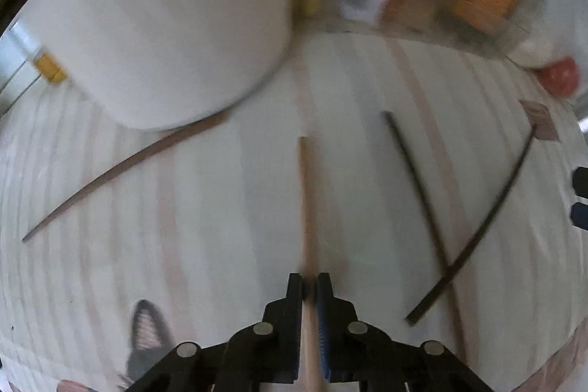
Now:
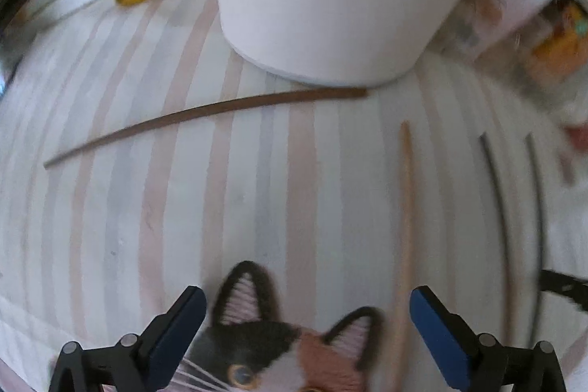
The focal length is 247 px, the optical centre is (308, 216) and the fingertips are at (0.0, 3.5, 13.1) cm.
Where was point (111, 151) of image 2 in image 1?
[57, 223]
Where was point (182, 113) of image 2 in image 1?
[91, 184]
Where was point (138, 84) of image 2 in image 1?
[65, 161]
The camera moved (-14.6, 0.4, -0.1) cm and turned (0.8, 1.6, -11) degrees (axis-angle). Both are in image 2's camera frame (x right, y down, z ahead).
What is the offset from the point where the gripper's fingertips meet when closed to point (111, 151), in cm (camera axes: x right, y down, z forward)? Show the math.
In image 1: (57, 223)
Lens distortion: too large to triangulate
Depth by eye: about 11.4 cm
Right of the camera: about -12.3 cm
Down from the camera: about -4.1 cm
Offset = (right, down, depth) - fingertips = (-12.3, -4.1, 11.4) - (0.0, 3.5, 13.1) = (-12.3, -7.6, -1.7) cm
If I closed now, would that point be between the fingertips? no
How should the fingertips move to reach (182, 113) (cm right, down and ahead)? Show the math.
In image 1: (91, 184)
Lens distortion: too large to triangulate
Depth by eye: about 12.4 cm
Right of the camera: about -7.5 cm
Down from the camera: about -6.1 cm
Offset = (right, down, depth) - fingertips = (-7.5, -6.1, 12.4) - (0.0, 3.5, 13.1) = (-7.5, -9.6, -0.7) cm
If I closed now, would that point be between the fingertips? no
